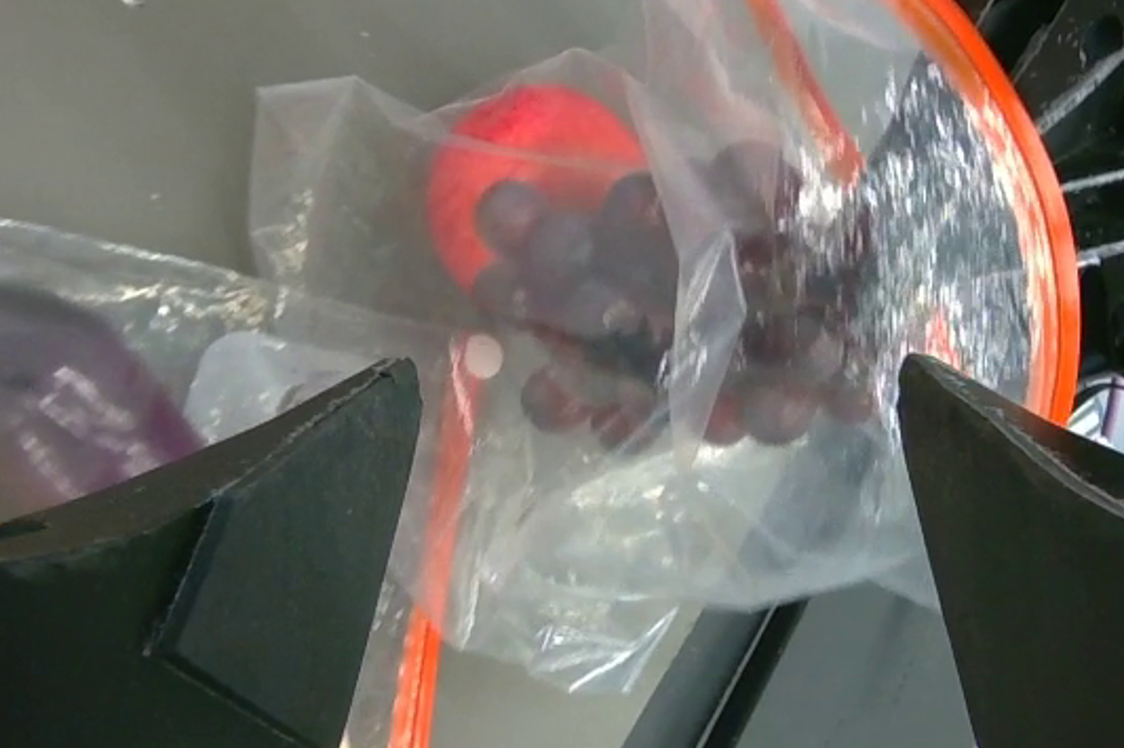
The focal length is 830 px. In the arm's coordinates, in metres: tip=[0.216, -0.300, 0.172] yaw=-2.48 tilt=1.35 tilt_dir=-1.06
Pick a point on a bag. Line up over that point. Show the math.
Bag: pixel (787, 230)
Where the gripper would land: (391, 497)
Error right in the image ≈ 0.036 m
Error up in the image ≈ 0.040 m
Image right, in the arm's axes = (cos(yaw), sin(yaw)) = (cos(-2.48), sin(-2.48)) = (-0.789, -0.614)
Image up, in the arm's axes = (-sin(yaw), cos(yaw)) = (0.614, -0.789)
Move = error right × image right + error up × image up = 0.036 × (-0.789, -0.614) + 0.040 × (0.614, -0.789) = (-0.004, -0.054) m
Goal = tip + move = (0.216, -0.300) + (-0.004, -0.054) = (0.212, -0.354) m
Distance to move = √((-0.004)² + (-0.054)²) = 0.054 m
Already lined up (within 0.02 m)? 0.054 ≥ 0.02, so no
